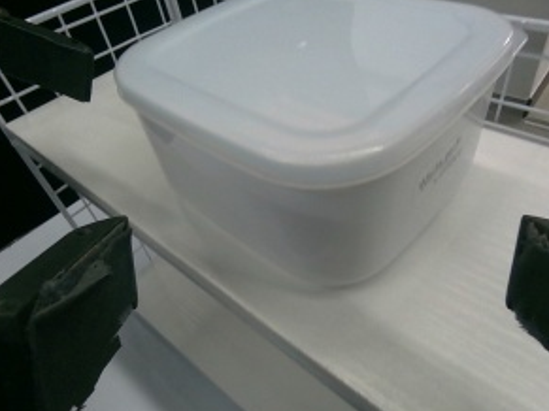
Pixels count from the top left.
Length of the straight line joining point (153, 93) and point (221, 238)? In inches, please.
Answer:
2.5 inches
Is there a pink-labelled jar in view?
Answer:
no
